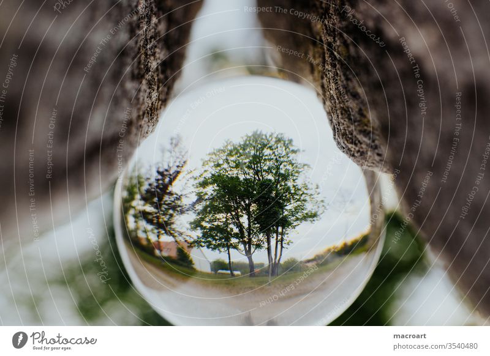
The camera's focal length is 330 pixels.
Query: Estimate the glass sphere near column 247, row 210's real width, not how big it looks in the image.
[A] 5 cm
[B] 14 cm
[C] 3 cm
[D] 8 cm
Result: D
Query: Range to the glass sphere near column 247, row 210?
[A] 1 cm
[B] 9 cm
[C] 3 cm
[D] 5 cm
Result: B
